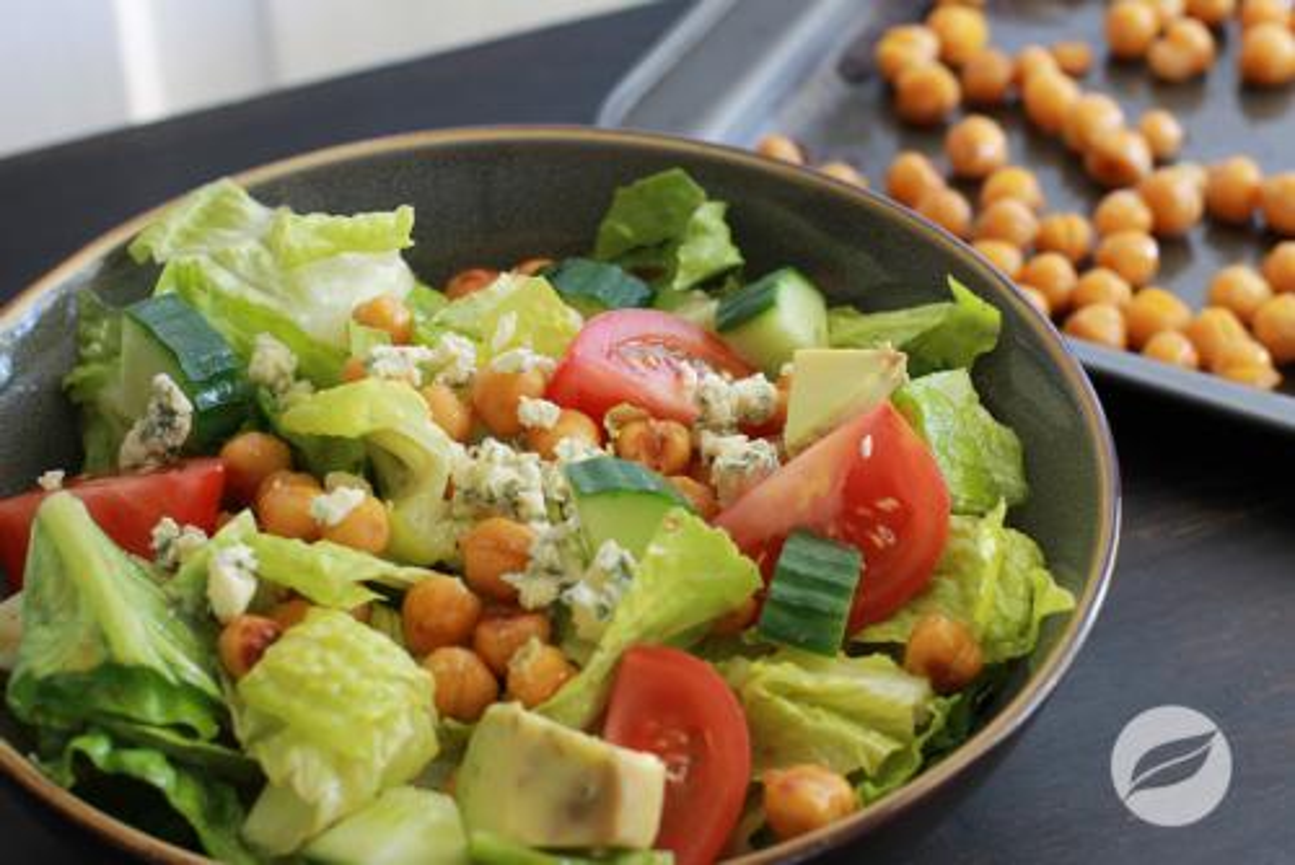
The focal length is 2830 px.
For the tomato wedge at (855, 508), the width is 3.5 cm.
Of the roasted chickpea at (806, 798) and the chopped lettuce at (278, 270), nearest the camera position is the roasted chickpea.
